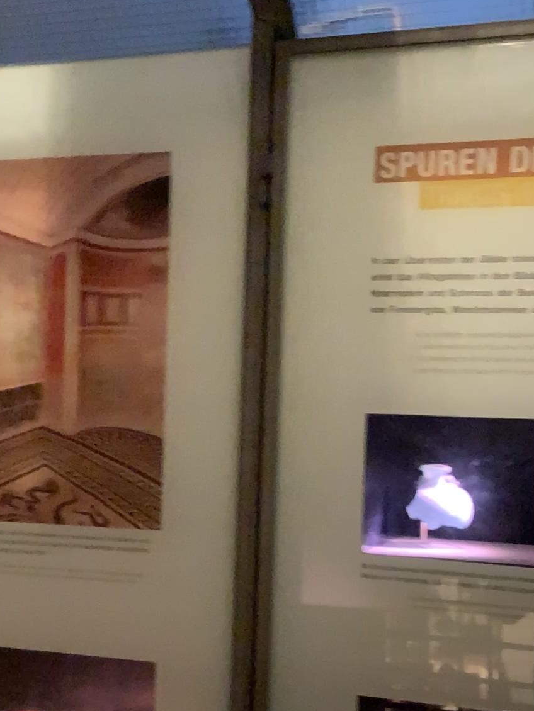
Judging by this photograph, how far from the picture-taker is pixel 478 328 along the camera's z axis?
3.43 feet

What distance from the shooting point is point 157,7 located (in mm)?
1175

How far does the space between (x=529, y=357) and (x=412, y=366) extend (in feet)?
0.41

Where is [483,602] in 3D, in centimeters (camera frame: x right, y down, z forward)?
(22, 25, 102)

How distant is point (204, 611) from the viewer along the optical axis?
44.9 inches

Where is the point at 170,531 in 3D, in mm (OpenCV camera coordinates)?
(-110, 202, 1160)

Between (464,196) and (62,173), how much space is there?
49cm

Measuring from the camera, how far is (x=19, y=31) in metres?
1.24

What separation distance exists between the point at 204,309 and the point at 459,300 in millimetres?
294

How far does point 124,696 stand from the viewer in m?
1.40

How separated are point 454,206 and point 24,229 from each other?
528 mm

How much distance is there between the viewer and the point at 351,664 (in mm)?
1067

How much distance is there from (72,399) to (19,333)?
4.2 inches

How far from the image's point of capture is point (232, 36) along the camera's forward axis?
116cm

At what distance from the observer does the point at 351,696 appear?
1.07 m

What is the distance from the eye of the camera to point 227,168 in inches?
45.8

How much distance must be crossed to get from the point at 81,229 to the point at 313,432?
38 cm

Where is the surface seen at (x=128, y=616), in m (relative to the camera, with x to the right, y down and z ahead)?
(-0.16, 0.30, 1.17)
